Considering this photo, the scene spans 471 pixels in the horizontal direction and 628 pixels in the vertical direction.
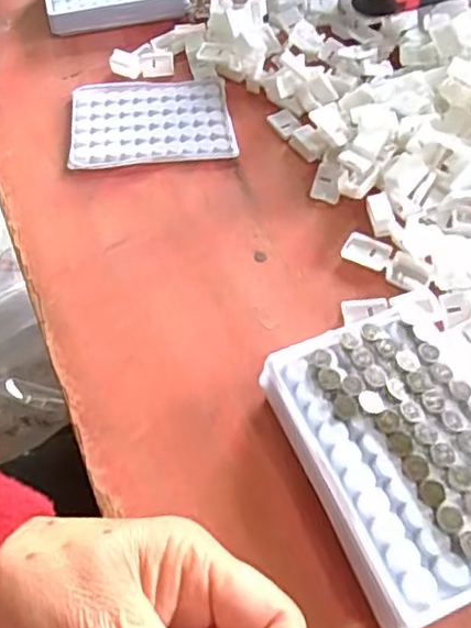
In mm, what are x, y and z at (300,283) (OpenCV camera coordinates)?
(40, -22, 427)

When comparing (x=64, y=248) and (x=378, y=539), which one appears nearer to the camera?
(x=378, y=539)

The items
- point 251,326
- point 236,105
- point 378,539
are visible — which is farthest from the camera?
point 236,105

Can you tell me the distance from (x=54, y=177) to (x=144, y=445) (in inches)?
8.24

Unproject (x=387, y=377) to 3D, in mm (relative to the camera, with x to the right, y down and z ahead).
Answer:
(76, 29, 358)

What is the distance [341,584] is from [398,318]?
13.4 centimetres

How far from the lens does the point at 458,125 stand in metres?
0.460

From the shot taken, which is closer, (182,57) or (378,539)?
(378,539)

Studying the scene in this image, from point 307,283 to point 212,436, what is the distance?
117mm

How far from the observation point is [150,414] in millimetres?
374

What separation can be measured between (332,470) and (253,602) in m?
0.106

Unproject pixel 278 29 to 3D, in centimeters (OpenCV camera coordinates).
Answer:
(4.1, -25.9, 56.4)

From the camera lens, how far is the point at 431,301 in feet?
1.343

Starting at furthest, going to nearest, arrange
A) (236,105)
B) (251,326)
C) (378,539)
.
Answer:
(236,105), (251,326), (378,539)

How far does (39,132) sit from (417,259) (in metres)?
0.293

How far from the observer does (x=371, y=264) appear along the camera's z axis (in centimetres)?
42.9

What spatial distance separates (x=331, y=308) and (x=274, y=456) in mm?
99

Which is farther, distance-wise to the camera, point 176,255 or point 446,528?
point 176,255

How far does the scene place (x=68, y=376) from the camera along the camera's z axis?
0.383m

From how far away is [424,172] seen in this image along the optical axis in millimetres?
450

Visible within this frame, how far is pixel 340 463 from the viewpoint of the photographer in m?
0.338

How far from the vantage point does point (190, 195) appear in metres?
0.456

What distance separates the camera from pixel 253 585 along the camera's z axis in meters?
0.244
